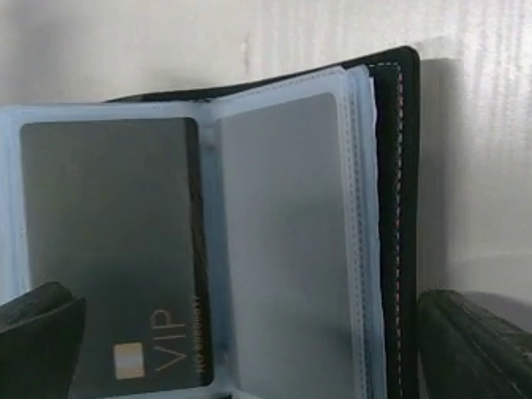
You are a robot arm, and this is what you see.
[request] Ignore everything else; how wide is the grey credit card? No need to be exact.
[reply] To grasp the grey credit card, the gripper must open about 5 centimetres.
[request] Measure the grey credit card for me, longest side. No need to be exact.
[reply] At its longest, the grey credit card measures roughly 8 centimetres.
[request] So how far away from us is the card holder located at [295, 312] in this picture? No need to be exact.
[reply] The z-distance from the camera to the card holder located at [295, 312] is 16 centimetres.
